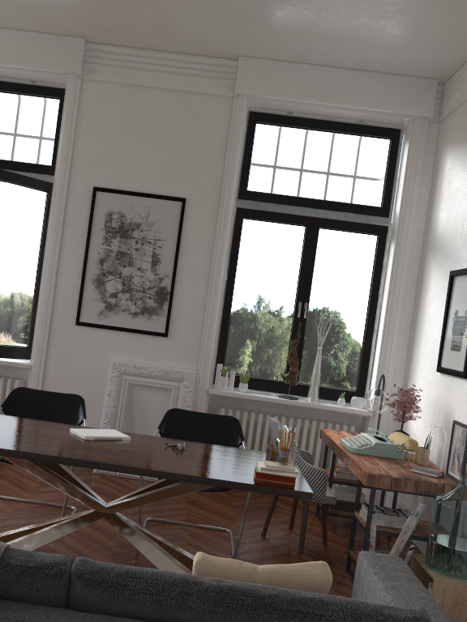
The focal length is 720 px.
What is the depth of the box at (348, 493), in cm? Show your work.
Edges: (332, 489), (367, 494)
Actual span ≈ 30.4 cm
Apparent span = √((367 - 332)² + (494 - 489)²) = 35 px
Depth = focal length × actual span / apparent span = 720 × 30.4 / 35 = 625.4 cm
